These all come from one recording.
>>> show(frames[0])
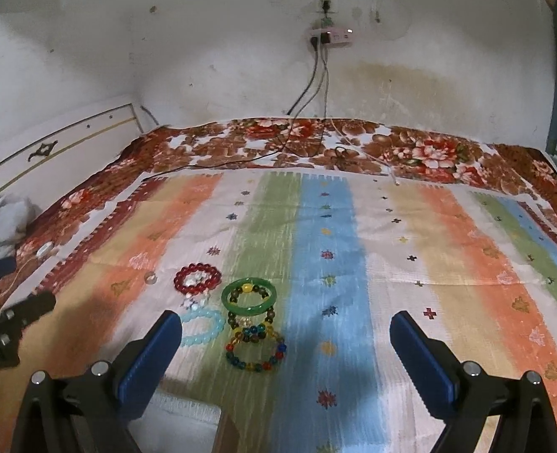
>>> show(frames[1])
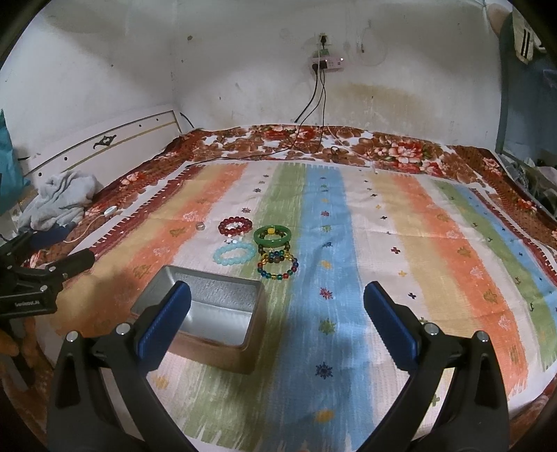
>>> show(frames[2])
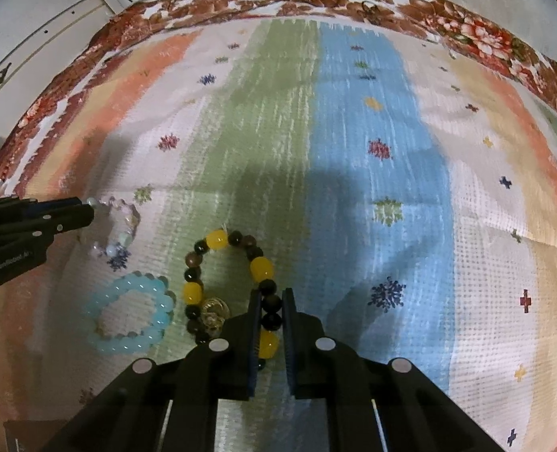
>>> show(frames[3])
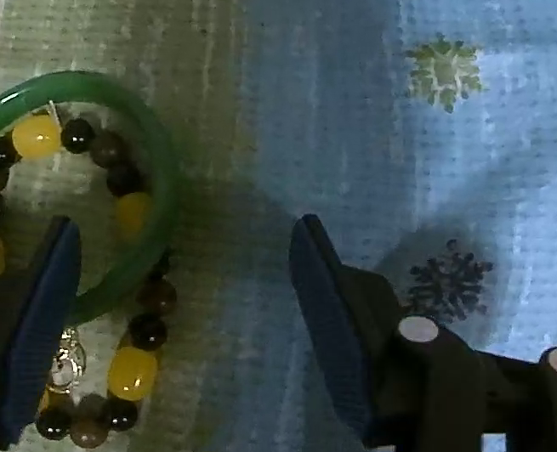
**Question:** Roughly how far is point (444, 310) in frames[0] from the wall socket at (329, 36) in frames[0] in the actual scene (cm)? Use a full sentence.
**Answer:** Between point (444, 310) in frames[0] and the wall socket at (329, 36) in frames[0], the distance is 95.1 cm.

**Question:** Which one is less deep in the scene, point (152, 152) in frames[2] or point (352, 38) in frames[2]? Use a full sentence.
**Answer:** When point (152, 152) in frames[2] and point (352, 38) in frames[2] are compared by distance to the camera, the closer is point (152, 152) in frames[2].

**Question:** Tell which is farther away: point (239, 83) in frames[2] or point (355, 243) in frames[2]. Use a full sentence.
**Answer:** Comparing point (355, 243) in frames[2] and point (239, 83) in frames[2], the more distant object is point (239, 83) in frames[2].

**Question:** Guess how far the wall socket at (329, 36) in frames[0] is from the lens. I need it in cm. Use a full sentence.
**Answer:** Seen from the camera, the wall socket at (329, 36) in frames[0] lies at a depth of 75.8 cm.

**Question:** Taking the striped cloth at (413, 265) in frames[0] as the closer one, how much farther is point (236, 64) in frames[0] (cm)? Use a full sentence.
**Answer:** The front-to-back separation from the striped cloth at (413, 265) in frames[0] back to point (236, 64) in frames[0] is 59.4 cm.

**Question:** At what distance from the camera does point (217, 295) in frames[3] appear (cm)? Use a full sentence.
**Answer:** The estimated depth of point (217, 295) in frames[3] from the camera is 13.3 cm.

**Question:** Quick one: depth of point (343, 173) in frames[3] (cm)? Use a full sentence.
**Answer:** The estimated depth of point (343, 173) in frames[3] from the camera is 13.6 cm.

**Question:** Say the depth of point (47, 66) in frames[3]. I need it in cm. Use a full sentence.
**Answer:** From where the picture was taken, point (47, 66) in frames[3] is about 14.3 cm away.

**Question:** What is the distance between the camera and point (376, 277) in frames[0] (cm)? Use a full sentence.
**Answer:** The estimated depth of point (376, 277) in frames[0] from the camera is 35.8 cm.

